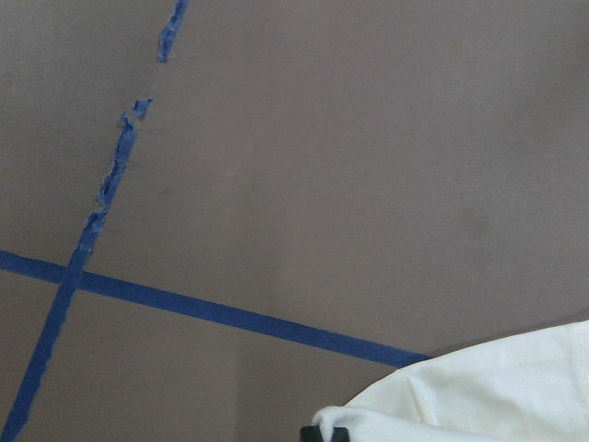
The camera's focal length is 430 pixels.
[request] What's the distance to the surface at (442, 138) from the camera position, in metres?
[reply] Approximately 0.277 metres
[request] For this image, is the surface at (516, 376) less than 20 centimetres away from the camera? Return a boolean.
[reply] False
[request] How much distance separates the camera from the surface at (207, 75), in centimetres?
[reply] Approximately 27.3 centimetres
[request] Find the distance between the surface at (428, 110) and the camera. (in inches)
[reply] Approximately 11.1 inches
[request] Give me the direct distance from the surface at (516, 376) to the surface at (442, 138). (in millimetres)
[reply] Approximately 148 millimetres
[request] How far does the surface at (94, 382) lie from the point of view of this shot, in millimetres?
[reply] Approximately 220 millimetres
